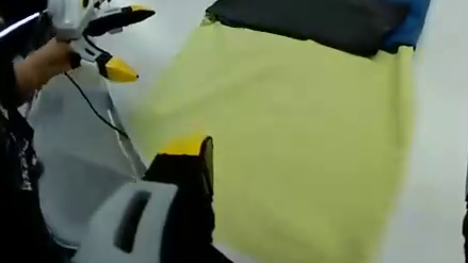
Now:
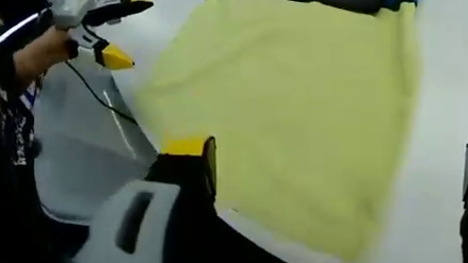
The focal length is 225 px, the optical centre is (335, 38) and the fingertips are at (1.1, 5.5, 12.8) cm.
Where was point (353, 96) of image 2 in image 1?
[347, 145]
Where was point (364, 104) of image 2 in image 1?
[357, 154]
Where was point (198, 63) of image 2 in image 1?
[195, 94]
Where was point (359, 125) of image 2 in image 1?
[353, 174]
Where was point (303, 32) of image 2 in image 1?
[298, 73]
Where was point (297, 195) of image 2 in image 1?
[291, 233]
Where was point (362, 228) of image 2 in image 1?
out of view
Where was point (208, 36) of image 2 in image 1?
[204, 67]
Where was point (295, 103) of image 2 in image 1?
[290, 148]
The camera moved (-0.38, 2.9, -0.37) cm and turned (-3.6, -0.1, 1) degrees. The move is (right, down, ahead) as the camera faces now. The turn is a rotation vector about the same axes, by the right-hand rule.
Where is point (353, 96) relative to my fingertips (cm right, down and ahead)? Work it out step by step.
Match in image 1: (347, 145)
Lens distortion: too large to triangulate
Depth by eye ≈ 17.9 cm
Right of the camera = (x − centre x) × depth / focal length = (353 − 335) × 17.9 / 225 = 1.4 cm
Down from the camera = (y − centre y) × depth / focal length = (96 − 38) × 17.9 / 225 = 4.6 cm
Offset = (right, down, depth) − fingertips = (1.4, 4.6, 17.9) − (1.1, 5.5, 12.8) = (0.3, -0.9, 5.1) cm
Between the fingers? no
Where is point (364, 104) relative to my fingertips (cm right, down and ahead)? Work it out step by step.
Match in image 1: (357, 154)
Lens distortion: too large to triangulate
Depth by eye ≈ 17.2 cm
Right of the camera ≈ 2.3 cm
Down from the camera ≈ 5.2 cm
Offset = (right, down, depth) − fingertips = (2.3, 5.2, 17.2) − (1.1, 5.5, 12.8) = (1.2, -0.3, 4.4) cm
Between the fingers? no
